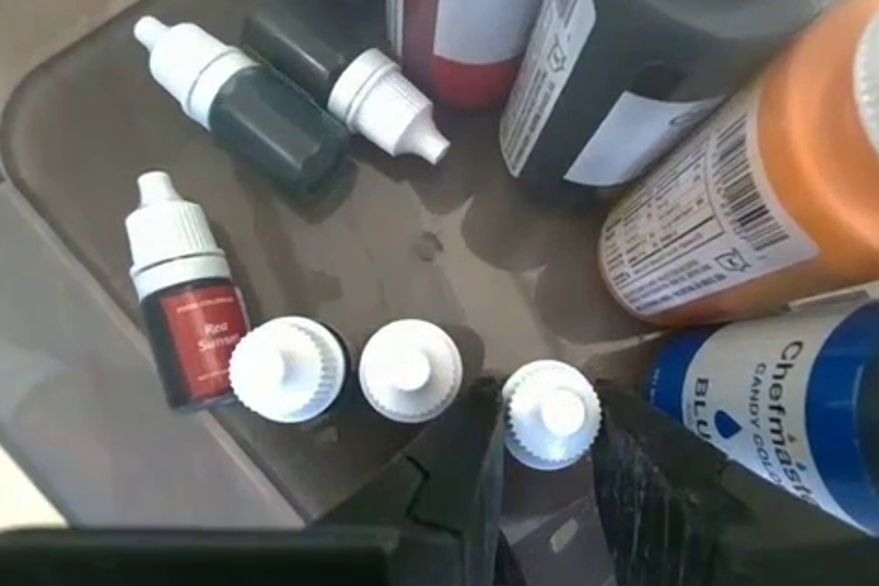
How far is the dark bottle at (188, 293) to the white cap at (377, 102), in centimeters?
about 5.5 centimeters
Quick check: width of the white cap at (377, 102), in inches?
about 0.6 inches
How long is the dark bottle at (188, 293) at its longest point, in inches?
about 2.0 inches
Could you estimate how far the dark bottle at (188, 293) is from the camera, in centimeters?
about 11.9 centimeters
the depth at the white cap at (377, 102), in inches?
about 5.0 inches
